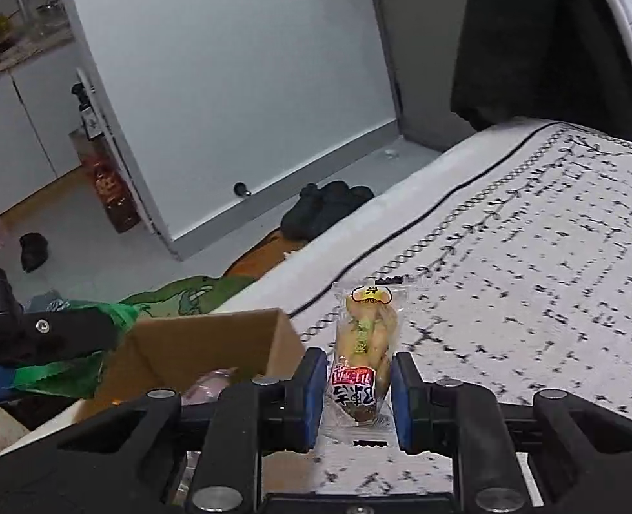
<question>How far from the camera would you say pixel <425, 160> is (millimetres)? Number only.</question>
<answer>1544</answer>
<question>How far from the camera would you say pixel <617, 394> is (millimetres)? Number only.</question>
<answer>288</answer>
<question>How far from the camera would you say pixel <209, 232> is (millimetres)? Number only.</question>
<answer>1449</answer>
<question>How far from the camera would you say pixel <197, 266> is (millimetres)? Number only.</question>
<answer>1399</answer>
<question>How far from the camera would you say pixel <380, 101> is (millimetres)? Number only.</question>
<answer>1620</answer>
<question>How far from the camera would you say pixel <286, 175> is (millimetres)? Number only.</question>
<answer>1537</answer>
